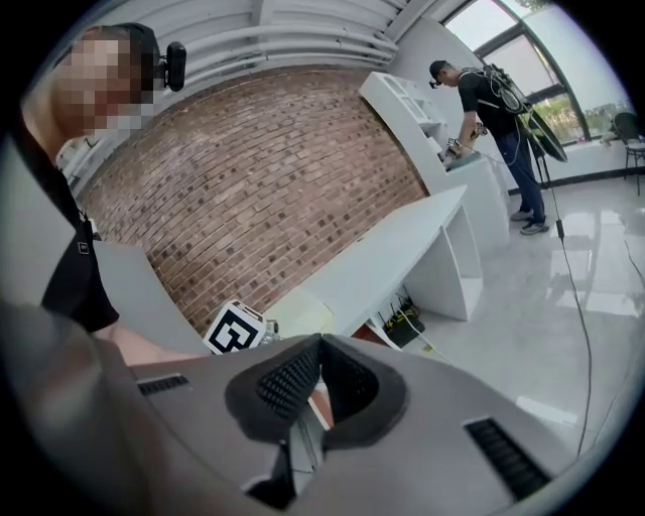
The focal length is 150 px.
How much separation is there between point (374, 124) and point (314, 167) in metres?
0.878

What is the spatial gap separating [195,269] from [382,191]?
141.2cm

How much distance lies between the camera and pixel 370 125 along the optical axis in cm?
111.3

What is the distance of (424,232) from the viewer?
0.497 metres

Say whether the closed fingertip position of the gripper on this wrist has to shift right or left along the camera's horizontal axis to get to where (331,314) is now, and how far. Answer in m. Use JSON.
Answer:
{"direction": "right", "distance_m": 0.024}

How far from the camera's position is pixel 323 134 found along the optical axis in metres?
0.960

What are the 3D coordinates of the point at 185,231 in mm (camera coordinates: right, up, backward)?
(-794, 156, -690)

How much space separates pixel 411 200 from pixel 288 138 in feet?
3.805

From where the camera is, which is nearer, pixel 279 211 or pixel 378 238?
pixel 378 238

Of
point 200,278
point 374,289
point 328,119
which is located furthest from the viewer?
point 328,119

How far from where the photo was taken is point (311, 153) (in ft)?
3.058

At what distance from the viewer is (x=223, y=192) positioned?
0.758m

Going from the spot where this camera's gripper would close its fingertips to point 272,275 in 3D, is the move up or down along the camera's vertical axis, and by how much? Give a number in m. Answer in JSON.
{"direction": "down", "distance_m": 0.048}

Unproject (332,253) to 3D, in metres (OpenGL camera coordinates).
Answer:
(0.052, 0.032, -0.983)

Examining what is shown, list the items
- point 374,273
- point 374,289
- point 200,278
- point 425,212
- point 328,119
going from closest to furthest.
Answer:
point 374,289 < point 374,273 < point 425,212 < point 200,278 < point 328,119

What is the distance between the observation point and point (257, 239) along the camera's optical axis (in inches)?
32.71

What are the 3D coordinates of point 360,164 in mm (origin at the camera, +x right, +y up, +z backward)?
(283, 733, -1061)

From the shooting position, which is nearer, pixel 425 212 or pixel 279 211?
pixel 425 212

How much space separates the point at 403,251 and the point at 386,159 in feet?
3.694

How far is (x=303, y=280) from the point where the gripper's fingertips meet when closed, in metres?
0.829

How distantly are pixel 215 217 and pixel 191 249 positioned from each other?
0.229m

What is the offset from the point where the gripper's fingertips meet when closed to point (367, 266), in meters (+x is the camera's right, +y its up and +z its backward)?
(0.172, 0.022, -0.458)

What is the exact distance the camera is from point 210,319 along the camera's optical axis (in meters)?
0.733

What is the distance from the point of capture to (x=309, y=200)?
0.932m

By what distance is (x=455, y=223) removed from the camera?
30.22 inches

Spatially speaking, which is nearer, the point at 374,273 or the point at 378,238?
the point at 374,273

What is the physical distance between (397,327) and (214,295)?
124.5cm
